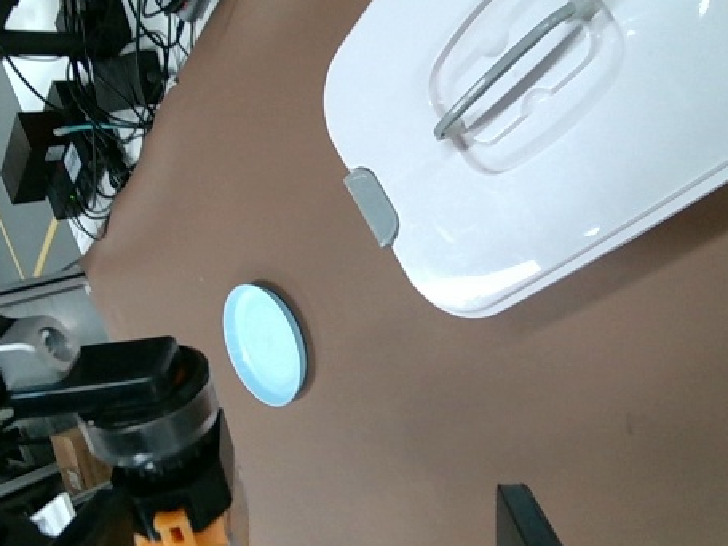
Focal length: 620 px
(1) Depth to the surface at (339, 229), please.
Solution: The surface at (339, 229) appears at a camera distance of 29.7 inches.
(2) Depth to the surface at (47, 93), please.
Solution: The surface at (47, 93) appears at a camera distance of 49.4 inches.
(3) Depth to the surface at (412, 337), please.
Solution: The surface at (412, 337) appears at a camera distance of 27.9 inches.
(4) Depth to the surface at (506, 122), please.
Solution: The surface at (506, 122) appears at a camera distance of 15.5 inches.
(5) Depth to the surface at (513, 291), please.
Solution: The surface at (513, 291) appears at a camera distance of 16.5 inches.
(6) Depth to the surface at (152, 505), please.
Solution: The surface at (152, 505) appears at a camera distance of 13.2 inches.
